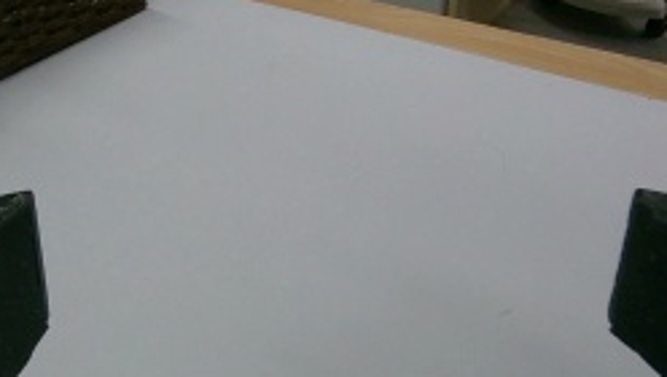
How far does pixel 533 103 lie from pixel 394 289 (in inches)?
7.57

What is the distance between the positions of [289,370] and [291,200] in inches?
4.29

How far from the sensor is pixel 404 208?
1.071 feet

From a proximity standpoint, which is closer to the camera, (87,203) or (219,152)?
(87,203)

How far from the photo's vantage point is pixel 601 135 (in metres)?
0.376

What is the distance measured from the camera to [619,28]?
181.5 cm

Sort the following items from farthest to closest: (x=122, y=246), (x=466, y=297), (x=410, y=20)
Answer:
(x=410, y=20), (x=122, y=246), (x=466, y=297)

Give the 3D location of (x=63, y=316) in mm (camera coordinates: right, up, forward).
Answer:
(-129, -61, 269)

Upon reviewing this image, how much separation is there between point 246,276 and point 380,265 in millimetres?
67

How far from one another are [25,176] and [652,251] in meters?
0.359

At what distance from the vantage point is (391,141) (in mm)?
375

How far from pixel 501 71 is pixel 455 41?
3.34 inches

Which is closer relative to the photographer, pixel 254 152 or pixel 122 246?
pixel 122 246

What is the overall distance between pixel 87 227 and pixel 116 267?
0.040 metres

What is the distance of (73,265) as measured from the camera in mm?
295

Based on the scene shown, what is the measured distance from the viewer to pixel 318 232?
31.3 centimetres

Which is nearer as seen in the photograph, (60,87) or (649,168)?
(649,168)

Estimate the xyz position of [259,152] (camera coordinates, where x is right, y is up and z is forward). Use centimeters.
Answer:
(-4.8, 2.3, 36.9)

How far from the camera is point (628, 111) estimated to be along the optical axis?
1.297 feet

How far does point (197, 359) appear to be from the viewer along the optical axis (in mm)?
253

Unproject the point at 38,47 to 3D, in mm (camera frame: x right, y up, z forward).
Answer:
(-246, 118, 462)

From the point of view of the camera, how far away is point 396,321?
26.9 centimetres

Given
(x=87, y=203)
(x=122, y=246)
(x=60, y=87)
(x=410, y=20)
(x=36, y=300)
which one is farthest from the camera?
(x=410, y=20)
